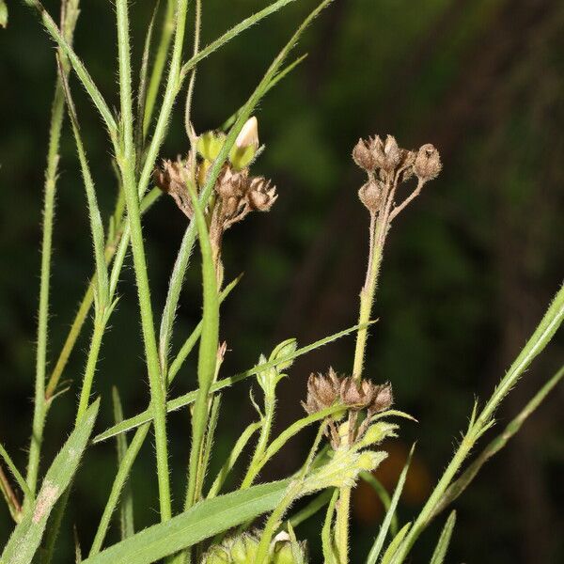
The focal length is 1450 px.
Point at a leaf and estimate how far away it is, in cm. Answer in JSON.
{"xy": [220, 385], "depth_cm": 23.1}
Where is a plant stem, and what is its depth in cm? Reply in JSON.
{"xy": [369, 290], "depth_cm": 23.4}
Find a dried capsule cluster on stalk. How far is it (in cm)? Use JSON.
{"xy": [227, 183], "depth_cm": 23.6}
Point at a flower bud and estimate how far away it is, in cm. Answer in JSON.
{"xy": [245, 145], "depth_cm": 24.8}
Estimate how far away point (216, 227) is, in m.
0.236
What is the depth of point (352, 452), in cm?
22.5
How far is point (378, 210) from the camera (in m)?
0.244
